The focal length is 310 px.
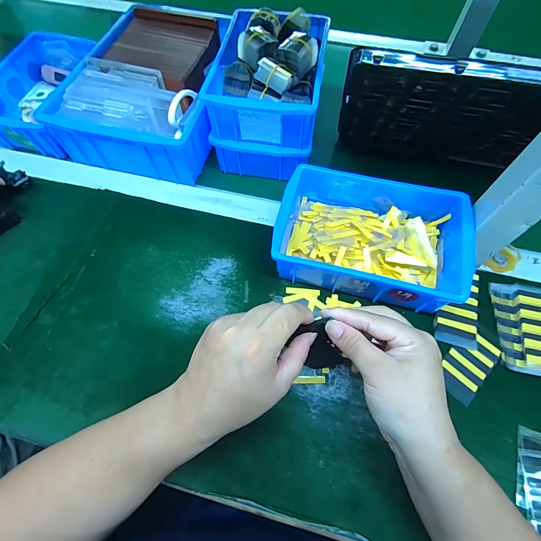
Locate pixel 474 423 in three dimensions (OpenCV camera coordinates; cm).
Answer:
(20.1, 15.1, 30.8)

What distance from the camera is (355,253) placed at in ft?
1.197

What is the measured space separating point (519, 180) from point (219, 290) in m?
0.312

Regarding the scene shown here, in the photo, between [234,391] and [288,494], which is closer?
[234,391]

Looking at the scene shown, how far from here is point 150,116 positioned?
1.384ft

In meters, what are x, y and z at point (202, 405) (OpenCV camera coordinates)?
(-0.047, 0.095, 0.219)

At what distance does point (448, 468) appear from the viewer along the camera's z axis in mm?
200

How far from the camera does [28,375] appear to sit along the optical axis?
32.7 centimetres

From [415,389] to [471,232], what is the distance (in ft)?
0.657

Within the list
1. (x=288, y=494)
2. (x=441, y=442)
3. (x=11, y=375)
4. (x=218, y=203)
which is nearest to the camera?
(x=441, y=442)

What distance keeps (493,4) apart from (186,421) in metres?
0.743

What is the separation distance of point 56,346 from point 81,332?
1.09 inches

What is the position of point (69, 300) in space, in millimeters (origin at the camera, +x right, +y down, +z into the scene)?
(-234, 35, 365)

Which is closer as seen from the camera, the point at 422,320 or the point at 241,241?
the point at 422,320

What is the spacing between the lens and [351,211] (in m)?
0.398

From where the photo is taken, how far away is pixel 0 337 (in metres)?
0.342

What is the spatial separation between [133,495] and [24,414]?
16.3 centimetres

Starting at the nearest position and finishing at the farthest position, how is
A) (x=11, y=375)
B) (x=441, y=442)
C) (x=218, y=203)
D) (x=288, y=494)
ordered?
(x=441, y=442)
(x=288, y=494)
(x=11, y=375)
(x=218, y=203)

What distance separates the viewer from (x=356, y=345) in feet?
0.780

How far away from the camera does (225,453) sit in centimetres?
29.7

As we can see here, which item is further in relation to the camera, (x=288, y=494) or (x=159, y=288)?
(x=159, y=288)

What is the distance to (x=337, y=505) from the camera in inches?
10.93

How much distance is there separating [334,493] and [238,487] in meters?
0.086
